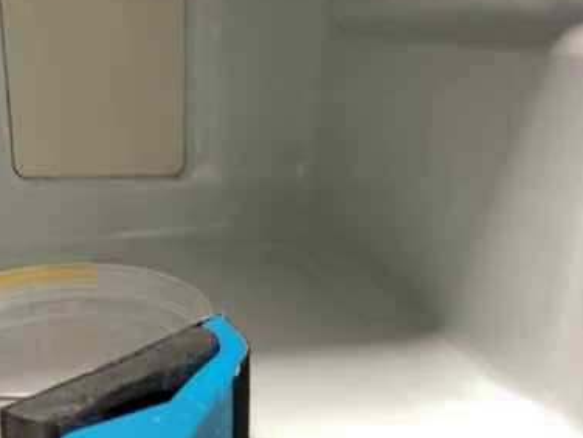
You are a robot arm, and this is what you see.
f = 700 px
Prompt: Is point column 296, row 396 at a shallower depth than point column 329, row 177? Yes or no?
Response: Yes.

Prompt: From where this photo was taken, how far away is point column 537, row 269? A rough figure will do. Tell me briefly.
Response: About 27 centimeters.

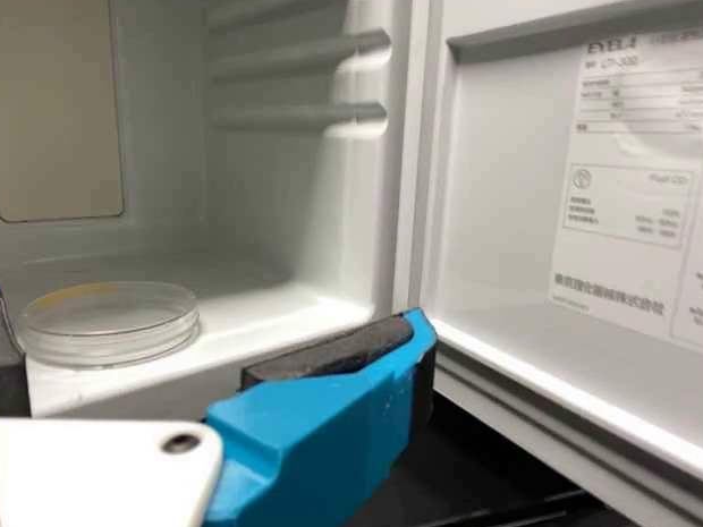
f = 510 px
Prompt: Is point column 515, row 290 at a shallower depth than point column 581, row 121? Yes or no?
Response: No.

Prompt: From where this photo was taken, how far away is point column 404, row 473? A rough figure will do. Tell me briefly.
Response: About 32 centimeters.

